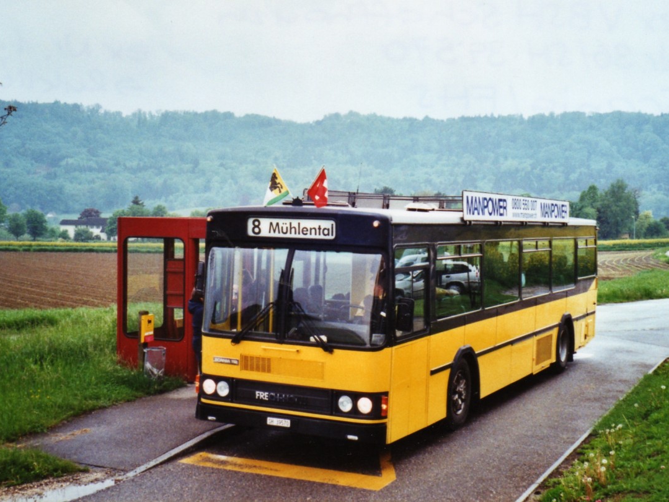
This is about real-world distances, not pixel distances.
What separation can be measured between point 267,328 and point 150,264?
5051 mm

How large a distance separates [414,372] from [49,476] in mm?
3823

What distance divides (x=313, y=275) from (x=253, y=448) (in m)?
2.34

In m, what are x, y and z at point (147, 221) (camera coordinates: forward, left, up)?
(12.47, 2.88, 0.45)

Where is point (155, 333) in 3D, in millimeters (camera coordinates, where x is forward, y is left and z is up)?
(12754, 2831, -1303)

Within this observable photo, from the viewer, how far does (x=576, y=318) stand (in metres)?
15.6

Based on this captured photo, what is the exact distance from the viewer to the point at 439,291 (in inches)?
372

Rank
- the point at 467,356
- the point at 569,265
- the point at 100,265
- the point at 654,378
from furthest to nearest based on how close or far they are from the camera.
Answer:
the point at 100,265, the point at 569,265, the point at 654,378, the point at 467,356

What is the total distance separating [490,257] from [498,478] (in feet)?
12.4

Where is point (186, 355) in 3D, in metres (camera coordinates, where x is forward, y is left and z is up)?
(12.47, 2.29, -1.62)

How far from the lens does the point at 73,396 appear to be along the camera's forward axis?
10796mm

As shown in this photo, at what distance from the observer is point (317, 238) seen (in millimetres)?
8233

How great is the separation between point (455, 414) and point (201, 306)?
3837 millimetres

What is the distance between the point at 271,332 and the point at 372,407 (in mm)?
1281

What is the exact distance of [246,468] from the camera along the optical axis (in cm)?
827

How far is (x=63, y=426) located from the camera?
32.0 feet

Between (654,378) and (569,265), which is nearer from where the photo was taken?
(654,378)

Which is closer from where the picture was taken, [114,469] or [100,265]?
[114,469]

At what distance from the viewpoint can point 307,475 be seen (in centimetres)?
812

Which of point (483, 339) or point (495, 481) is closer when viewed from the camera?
point (495, 481)

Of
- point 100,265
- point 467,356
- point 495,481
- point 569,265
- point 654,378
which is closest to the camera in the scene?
point 495,481

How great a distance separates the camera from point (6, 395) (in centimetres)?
1048

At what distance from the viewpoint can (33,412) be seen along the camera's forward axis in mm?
9831
